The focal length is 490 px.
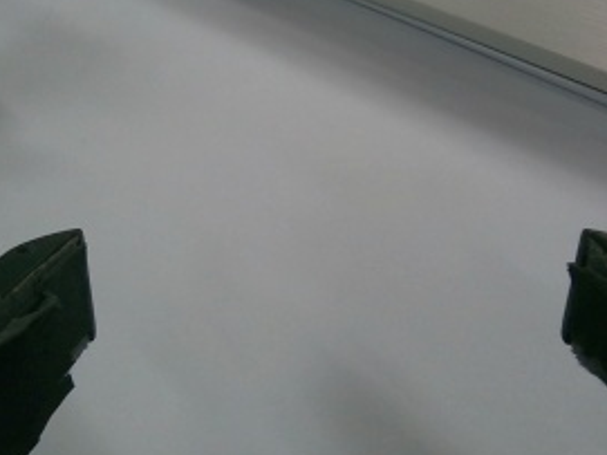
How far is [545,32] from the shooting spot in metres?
0.239

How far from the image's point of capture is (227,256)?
193 mm

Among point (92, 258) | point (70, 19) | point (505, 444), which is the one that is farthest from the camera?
point (70, 19)

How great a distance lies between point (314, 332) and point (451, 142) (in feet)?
0.360

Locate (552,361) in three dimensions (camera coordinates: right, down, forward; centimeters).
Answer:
(8.1, 4.4, 16.2)

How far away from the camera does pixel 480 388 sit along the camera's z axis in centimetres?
15.8

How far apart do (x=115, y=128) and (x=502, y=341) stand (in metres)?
0.199

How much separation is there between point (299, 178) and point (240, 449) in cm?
11.2

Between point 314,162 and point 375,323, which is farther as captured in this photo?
point 314,162

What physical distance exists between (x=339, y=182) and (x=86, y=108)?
0.143 meters

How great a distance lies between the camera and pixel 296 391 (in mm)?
161

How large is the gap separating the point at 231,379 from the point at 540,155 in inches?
6.24

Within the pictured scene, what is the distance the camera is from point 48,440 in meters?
0.155

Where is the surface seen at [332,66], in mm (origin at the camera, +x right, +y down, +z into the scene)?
(15, -87, 260)

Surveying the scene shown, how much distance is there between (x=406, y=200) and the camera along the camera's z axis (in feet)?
0.670

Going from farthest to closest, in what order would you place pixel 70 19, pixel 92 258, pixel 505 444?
1. pixel 70 19
2. pixel 92 258
3. pixel 505 444

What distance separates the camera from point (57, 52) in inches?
11.18

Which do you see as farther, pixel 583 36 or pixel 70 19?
pixel 70 19

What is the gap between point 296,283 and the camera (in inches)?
7.25

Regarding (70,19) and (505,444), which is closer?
(505,444)

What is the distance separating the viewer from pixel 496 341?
167 mm

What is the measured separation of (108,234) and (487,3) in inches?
8.78

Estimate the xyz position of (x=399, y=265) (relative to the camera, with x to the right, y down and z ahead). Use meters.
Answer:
(0.036, 0.014, 0.186)
